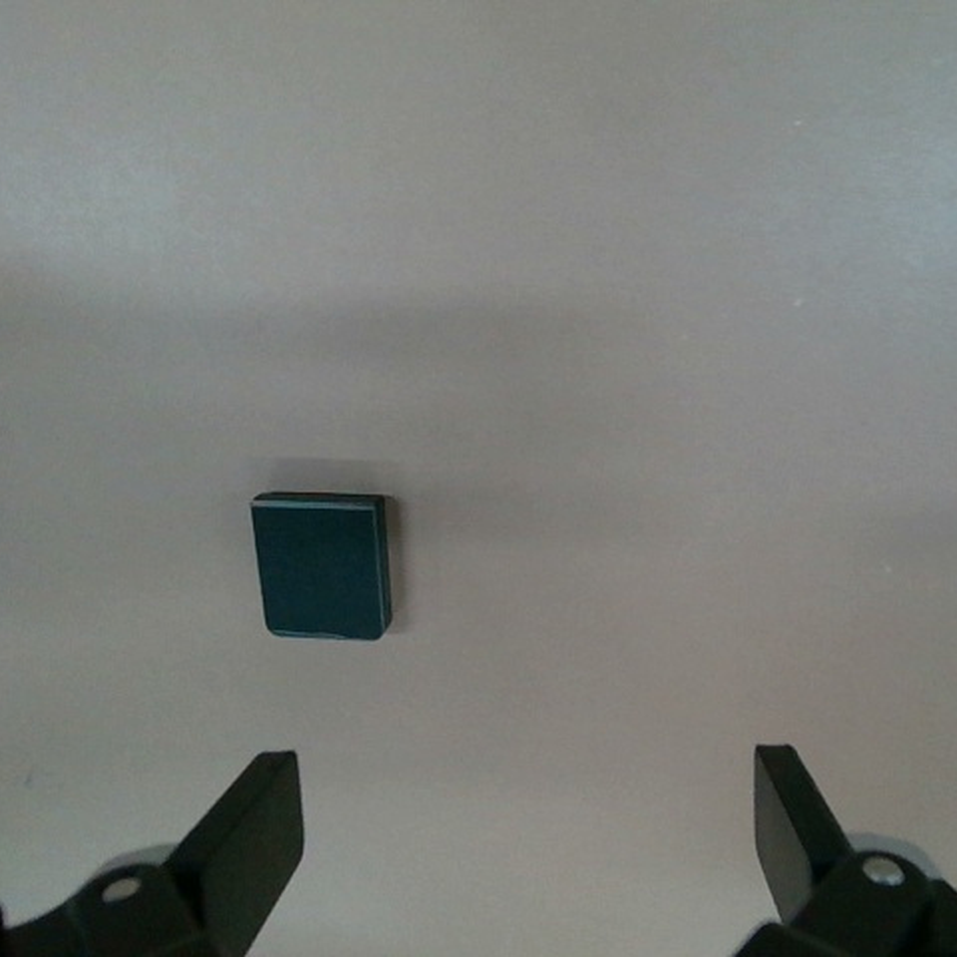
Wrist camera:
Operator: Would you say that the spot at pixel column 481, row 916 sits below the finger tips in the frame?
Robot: Yes.
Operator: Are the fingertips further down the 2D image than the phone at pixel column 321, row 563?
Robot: Yes.
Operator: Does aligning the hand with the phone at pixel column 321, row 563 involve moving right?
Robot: No.
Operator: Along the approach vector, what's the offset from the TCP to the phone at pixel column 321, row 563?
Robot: 264 millimeters.
